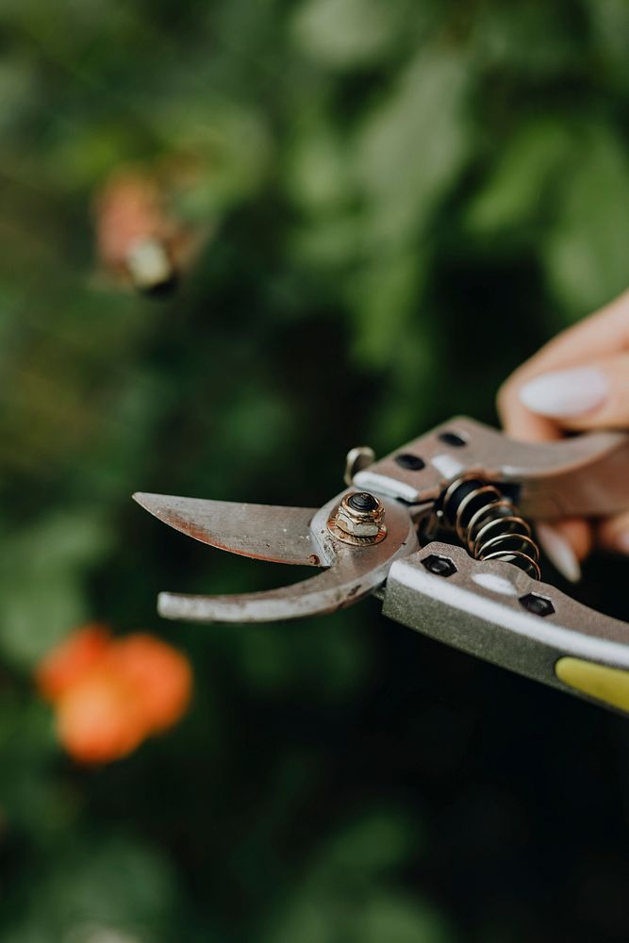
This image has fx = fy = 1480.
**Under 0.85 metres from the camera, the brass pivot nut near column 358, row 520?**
yes

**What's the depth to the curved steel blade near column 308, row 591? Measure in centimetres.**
35.4 centimetres.

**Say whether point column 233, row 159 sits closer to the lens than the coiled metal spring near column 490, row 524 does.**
no

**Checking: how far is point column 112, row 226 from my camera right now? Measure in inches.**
Looks like 22.7 inches.

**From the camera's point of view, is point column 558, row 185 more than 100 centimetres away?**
no

